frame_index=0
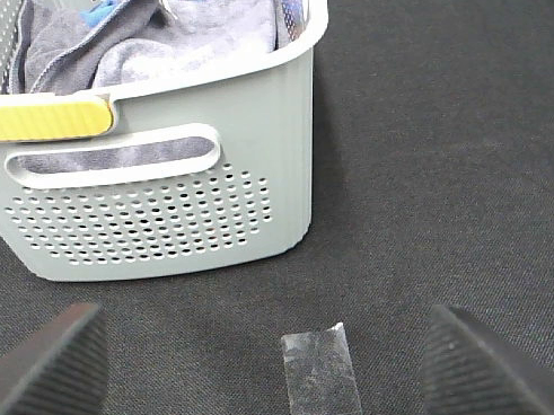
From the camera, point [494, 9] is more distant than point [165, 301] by 211 mm.
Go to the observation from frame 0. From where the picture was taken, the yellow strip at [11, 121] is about 283 mm away.
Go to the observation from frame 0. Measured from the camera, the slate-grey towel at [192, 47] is 471 mm away.
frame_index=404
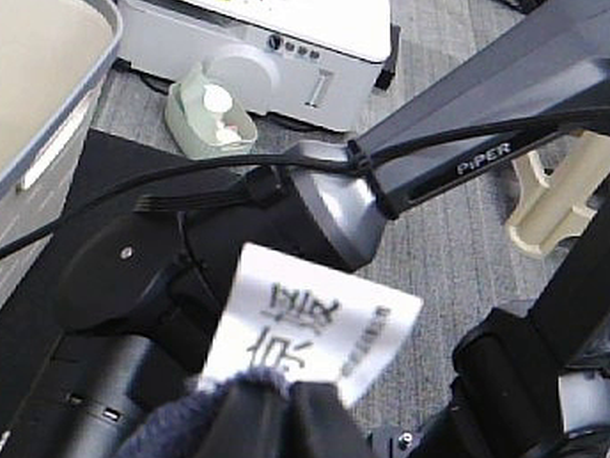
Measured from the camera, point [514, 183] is 2390 mm away.
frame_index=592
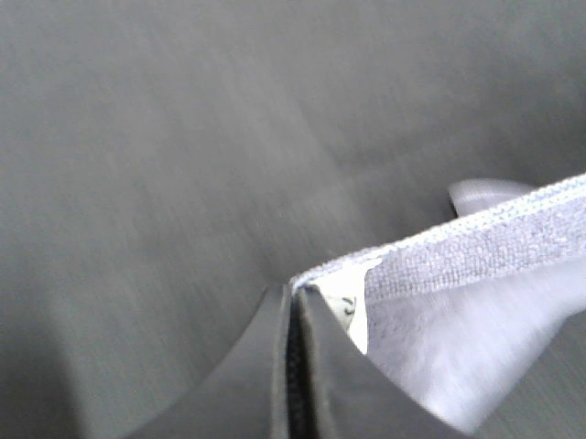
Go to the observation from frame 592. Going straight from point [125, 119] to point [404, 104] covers 284 mm.
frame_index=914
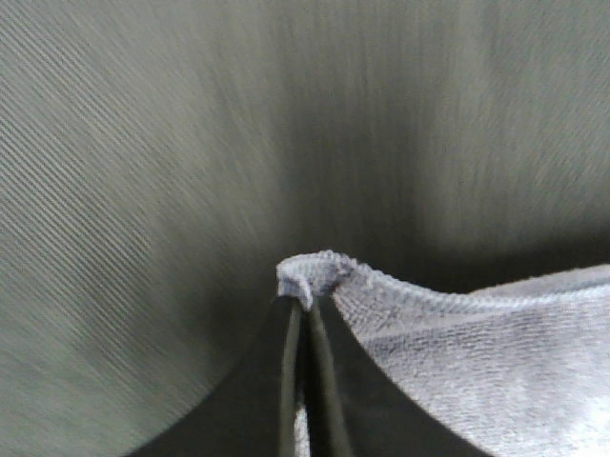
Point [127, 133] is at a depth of 168 mm.
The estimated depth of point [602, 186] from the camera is 176 mm.
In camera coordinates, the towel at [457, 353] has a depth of 161 mm.
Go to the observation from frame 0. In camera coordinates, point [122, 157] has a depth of 394 mm.
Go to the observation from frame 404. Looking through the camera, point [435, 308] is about 1949 mm away.
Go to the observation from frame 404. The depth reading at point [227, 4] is 2015 mm.
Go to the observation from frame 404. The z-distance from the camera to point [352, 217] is 357 mm.
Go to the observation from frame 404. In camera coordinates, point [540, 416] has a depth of 532 mm.
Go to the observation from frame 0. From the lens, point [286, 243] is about 426 mm away.
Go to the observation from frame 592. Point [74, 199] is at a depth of 411 mm.
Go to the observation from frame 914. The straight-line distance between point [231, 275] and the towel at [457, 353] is 82 mm.
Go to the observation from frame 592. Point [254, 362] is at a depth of 80 mm.
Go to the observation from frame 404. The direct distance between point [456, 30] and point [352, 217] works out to 2659 mm.
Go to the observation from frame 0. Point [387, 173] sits 487 mm from the camera.
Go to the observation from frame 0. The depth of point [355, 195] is 474 mm.
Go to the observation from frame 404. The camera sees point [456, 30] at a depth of 2892 mm.
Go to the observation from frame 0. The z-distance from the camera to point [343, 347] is 389 mm.
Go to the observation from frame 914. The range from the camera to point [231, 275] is 168 mm.
